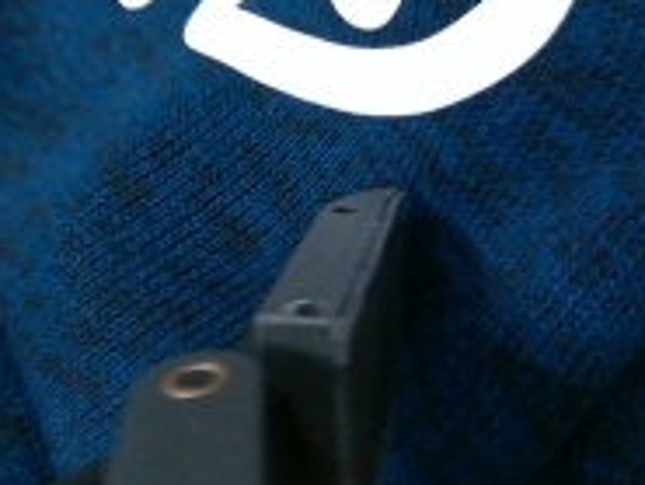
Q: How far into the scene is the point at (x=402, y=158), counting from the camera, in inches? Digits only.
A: 3.5
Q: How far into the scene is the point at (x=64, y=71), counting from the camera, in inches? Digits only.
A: 5.7
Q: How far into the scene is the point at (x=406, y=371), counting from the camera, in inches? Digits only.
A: 3.2
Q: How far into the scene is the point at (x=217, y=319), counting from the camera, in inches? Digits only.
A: 3.7
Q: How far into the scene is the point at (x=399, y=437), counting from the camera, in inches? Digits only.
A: 3.2
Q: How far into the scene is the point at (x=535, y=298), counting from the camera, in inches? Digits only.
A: 2.9
